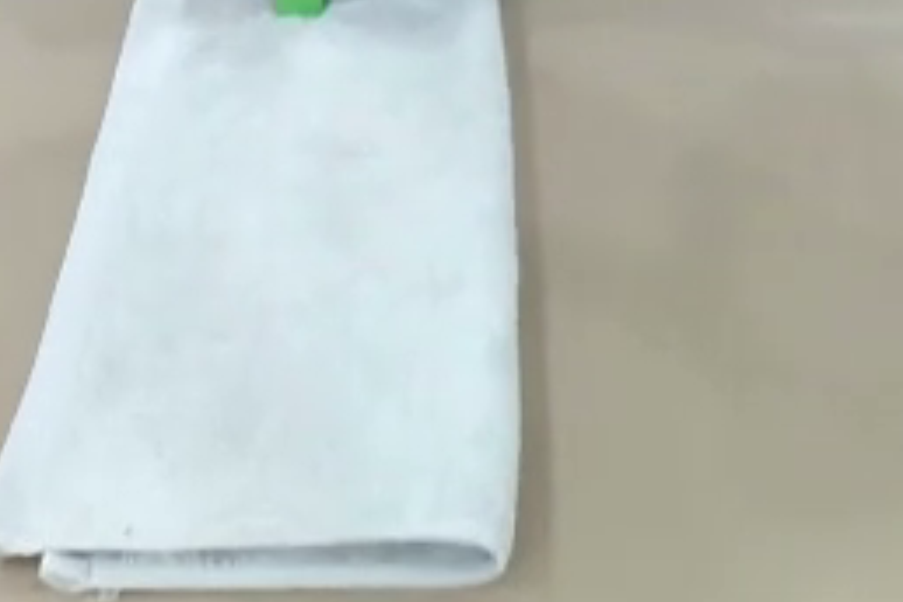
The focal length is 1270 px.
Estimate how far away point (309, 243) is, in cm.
47.7
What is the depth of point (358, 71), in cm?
53.7
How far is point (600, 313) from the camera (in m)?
0.452
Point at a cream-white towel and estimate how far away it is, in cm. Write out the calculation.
Position in the image: (295, 267)
Edges: (66, 253), (514, 246)
Apparent size = sqrt((514 - 66)^2 + (253 - 246)^2) = 448 px
Physical size: about 17.3 cm
Distance = focal length * physical size / apparent size = 1270 * 17.3 / 448 = 49.0 cm
